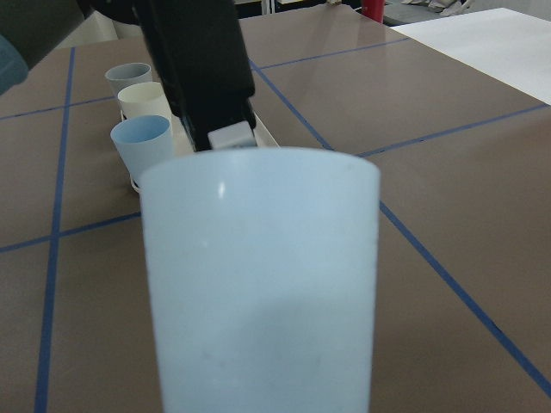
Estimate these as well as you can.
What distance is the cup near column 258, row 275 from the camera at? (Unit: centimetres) approx. 12.2 cm
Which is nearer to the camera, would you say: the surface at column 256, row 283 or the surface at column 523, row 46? the surface at column 256, row 283
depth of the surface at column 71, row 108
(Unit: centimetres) approx. 77.7 cm
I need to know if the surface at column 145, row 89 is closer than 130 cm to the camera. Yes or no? yes
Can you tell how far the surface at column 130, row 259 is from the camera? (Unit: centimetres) approx. 46.0 cm
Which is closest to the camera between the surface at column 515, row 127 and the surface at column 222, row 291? the surface at column 222, row 291
